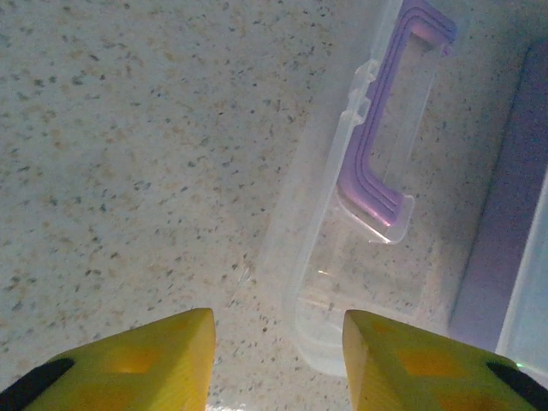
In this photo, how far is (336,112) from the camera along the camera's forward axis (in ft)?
0.59

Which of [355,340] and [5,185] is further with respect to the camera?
[5,185]

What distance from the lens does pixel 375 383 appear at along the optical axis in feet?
0.21

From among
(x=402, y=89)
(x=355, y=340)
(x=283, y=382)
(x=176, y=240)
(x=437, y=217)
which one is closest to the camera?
(x=355, y=340)

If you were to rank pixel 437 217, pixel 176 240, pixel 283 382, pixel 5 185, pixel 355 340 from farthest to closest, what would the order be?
pixel 437 217 → pixel 283 382 → pixel 176 240 → pixel 5 185 → pixel 355 340

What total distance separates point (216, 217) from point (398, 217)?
0.11m

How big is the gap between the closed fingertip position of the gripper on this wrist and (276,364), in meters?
0.09

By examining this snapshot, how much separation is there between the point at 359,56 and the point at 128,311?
6.84 inches

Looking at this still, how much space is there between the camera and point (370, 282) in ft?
0.65

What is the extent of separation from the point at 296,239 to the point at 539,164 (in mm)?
177

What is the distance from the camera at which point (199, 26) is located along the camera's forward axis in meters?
0.14

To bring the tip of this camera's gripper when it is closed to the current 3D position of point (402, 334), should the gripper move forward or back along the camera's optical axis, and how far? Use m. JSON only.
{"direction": "back", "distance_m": 0.019}

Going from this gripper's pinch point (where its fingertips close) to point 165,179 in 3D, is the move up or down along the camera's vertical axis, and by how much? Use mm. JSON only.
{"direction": "up", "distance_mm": 45}

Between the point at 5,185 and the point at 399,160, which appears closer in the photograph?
the point at 5,185

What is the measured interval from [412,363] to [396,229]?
12.9 cm

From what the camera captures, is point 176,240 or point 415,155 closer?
point 176,240

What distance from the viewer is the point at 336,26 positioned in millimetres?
177

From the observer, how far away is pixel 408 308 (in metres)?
0.22

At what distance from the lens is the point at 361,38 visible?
18.5 centimetres

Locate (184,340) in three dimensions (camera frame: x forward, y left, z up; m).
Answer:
(0.071, 0.019, -0.029)

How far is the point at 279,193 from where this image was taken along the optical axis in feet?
0.55

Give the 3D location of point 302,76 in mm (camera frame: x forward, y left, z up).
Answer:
(170, -15, 66)

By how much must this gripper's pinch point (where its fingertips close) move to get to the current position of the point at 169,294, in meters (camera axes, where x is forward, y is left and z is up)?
(0.053, 0.047, -0.005)

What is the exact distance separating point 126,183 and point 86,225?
0.02 meters

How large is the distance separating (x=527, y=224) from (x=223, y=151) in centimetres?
20.0

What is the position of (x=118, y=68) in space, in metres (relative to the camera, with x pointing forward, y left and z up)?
(0.132, 0.062, 0.054)

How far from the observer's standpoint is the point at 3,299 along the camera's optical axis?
12.0cm
